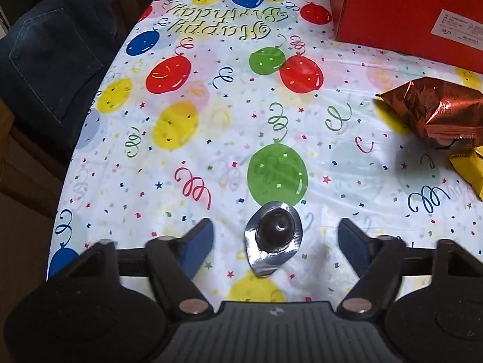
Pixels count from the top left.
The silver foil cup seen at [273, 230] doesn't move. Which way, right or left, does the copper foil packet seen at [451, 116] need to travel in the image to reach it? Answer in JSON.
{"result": "left"}
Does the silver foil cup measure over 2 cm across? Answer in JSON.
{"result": true}
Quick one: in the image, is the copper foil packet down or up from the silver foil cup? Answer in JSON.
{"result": "up"}
